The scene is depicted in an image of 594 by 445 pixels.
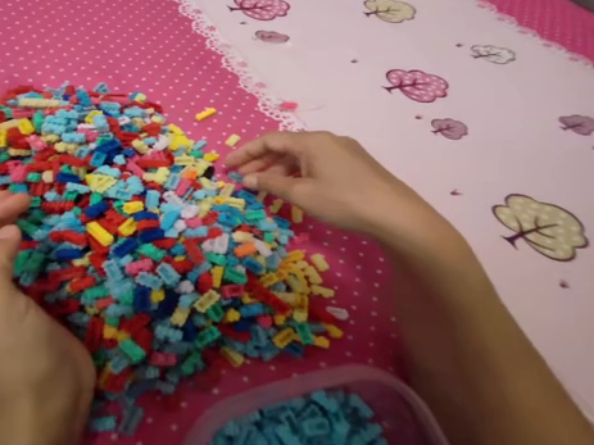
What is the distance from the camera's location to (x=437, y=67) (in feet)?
1.590

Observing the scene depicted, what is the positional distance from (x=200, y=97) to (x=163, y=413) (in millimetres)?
286

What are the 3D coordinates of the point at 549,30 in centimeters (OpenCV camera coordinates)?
(35.7, -35.7, 58.7)

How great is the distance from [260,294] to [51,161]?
6.72 inches

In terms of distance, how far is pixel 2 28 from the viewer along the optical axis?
283mm

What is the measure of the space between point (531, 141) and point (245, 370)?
402 mm

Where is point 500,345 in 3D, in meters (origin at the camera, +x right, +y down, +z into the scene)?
(0.090, 0.070, 0.241)

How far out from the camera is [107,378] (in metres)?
0.225

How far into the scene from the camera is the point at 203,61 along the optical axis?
35.5cm

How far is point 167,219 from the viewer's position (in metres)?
0.233

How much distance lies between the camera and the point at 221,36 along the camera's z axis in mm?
384

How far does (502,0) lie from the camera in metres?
0.597

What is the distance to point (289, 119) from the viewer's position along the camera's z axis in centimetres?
36.6

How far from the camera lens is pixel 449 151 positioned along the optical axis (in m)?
0.421

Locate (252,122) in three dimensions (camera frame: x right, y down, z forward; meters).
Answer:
(-0.037, -0.114, 0.345)
